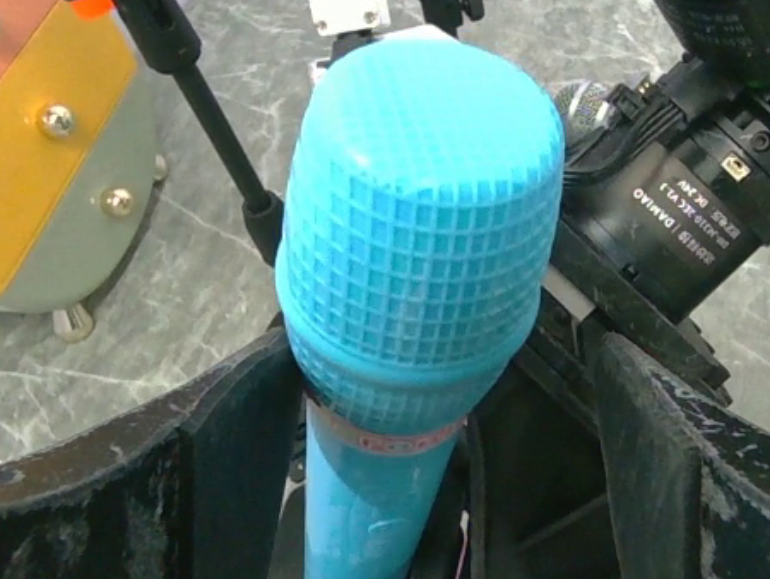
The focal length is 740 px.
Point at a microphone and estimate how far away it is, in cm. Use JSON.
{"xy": [423, 209], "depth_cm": 9.1}
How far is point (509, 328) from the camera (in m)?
0.111
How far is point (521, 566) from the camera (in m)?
0.198
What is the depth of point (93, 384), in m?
0.509
